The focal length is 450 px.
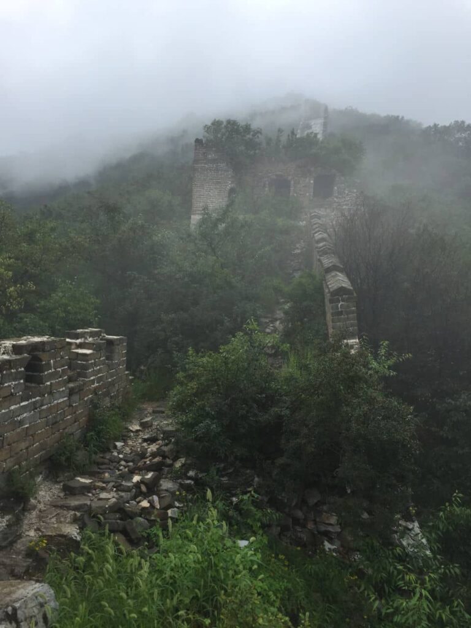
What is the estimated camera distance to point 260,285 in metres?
10.7

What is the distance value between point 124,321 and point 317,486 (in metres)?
6.08

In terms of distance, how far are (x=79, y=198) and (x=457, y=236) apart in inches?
589

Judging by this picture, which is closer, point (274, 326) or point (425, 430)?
point (425, 430)

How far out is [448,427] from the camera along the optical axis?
7164mm

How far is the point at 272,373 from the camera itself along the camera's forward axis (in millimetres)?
5422

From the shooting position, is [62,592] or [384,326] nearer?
[62,592]

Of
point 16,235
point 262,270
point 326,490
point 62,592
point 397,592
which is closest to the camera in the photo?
point 62,592

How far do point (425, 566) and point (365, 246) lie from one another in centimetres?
727

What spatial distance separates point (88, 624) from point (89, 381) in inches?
127

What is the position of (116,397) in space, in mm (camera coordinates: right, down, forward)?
(-1698, 1191, 6379)

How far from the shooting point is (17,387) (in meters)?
4.11

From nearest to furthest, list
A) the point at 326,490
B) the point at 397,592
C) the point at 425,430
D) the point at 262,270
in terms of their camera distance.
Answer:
the point at 397,592 < the point at 326,490 < the point at 425,430 < the point at 262,270

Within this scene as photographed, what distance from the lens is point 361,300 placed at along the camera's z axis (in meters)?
9.24

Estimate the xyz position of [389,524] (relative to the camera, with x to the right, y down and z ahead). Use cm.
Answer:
(137, 188, 399)

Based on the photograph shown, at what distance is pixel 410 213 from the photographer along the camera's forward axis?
11789 mm

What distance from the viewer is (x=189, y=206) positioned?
17.9 metres

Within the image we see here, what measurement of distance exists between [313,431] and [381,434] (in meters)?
0.65

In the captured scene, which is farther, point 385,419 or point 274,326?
point 274,326

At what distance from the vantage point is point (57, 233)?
12.0 metres

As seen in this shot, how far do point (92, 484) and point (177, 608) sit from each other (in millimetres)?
1772

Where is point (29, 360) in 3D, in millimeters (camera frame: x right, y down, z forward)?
(-1993, 447, 4328)

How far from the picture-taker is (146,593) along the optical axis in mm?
2836
